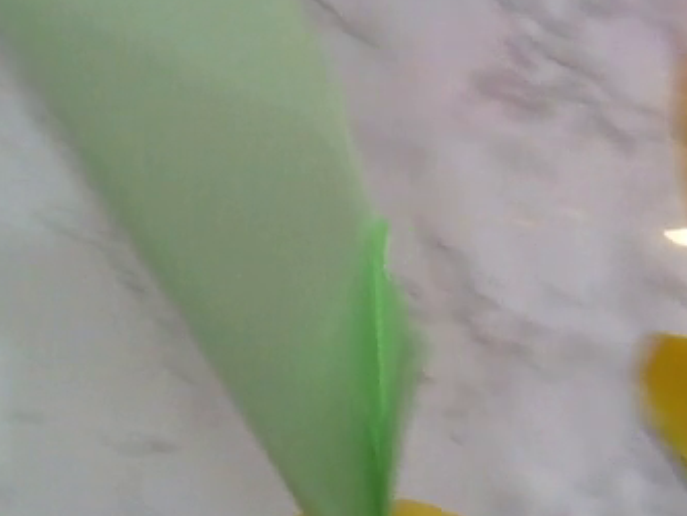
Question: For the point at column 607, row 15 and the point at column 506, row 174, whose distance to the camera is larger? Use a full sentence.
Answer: In this photo, of the point at column 607, row 15 and the point at column 506, row 174, the more distant one is the point at column 607, row 15.

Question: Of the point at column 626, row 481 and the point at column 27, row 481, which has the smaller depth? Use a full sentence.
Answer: Between the point at column 626, row 481 and the point at column 27, row 481, the one more in the foreground is the point at column 27, row 481.

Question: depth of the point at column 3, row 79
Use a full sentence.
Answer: Seen from the camera, the point at column 3, row 79 lies at a depth of 8.4 in.

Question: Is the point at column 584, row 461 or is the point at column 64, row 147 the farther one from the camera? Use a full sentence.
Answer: Ranking the point at column 584, row 461 and the point at column 64, row 147 by depth, the farther comes out as the point at column 584, row 461.

